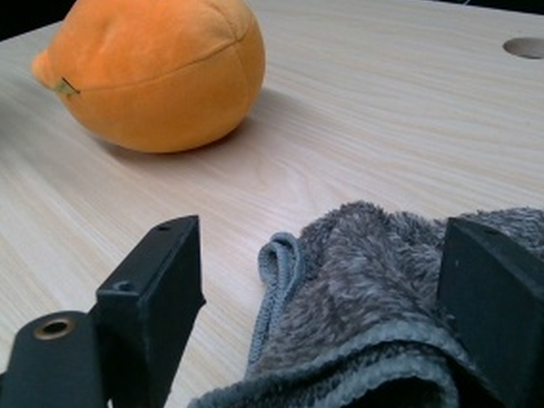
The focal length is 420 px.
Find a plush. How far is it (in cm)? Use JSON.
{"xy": [149, 63], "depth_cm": 23.1}
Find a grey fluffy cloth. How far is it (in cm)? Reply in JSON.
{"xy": [363, 374], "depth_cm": 8.0}
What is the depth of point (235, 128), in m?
0.311
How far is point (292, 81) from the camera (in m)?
0.362
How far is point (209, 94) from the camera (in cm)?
24.7
